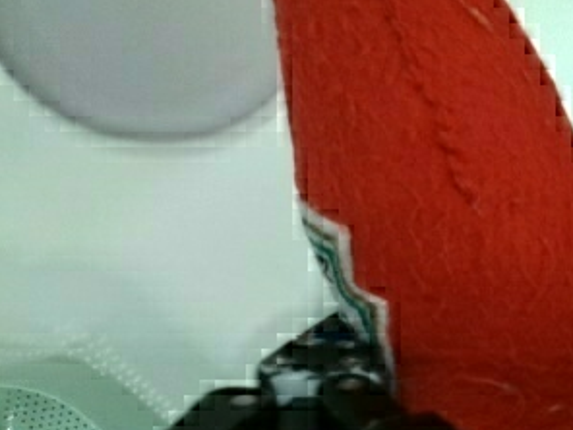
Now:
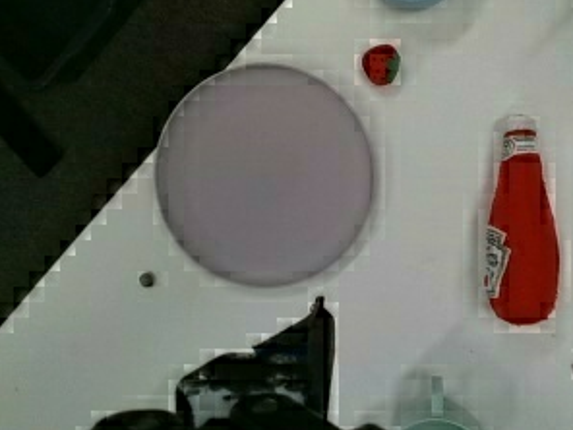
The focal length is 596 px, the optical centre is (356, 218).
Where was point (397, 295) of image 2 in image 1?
out of view
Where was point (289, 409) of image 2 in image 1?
on the gripper
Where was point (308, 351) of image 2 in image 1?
on the gripper
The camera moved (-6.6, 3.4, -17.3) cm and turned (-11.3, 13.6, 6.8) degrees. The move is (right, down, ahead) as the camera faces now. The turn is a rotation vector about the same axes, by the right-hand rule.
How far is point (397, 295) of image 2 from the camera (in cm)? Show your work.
In image 1: out of view, so can't triangulate
Estimated depth ~ 57.9 cm
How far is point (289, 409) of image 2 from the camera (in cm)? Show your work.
In image 1: it moves with the camera, so can't triangulate
Estimated depth ~ 9.9 cm
